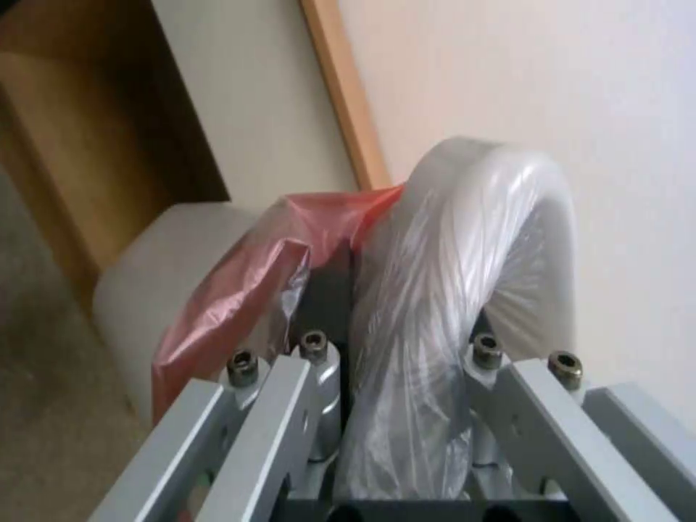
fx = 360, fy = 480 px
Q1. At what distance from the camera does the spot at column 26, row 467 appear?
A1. ~16.0 in

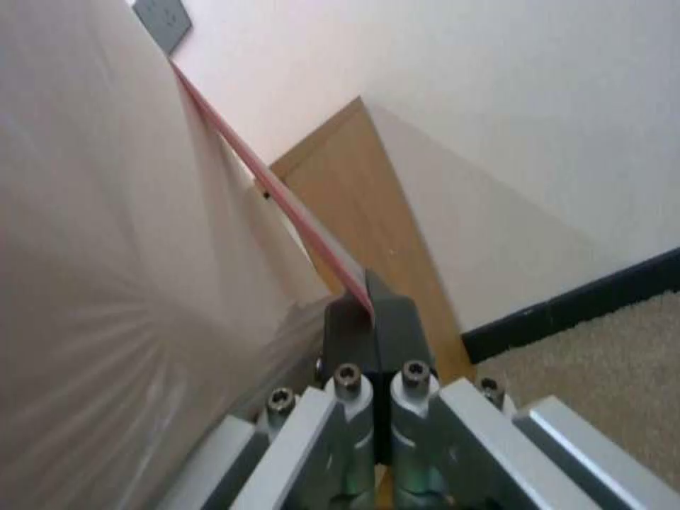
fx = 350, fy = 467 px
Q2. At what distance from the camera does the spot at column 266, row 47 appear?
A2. ~24.1 in

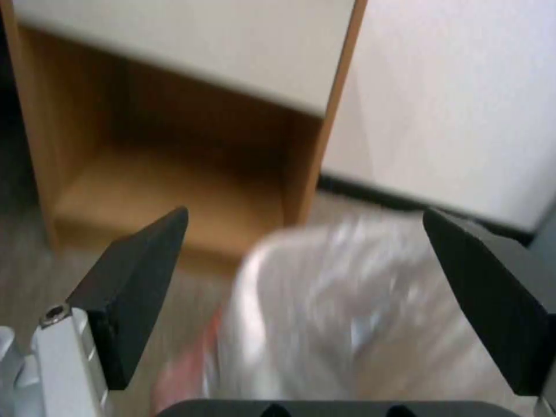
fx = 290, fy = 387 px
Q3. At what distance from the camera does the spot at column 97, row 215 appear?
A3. ~17.4 in

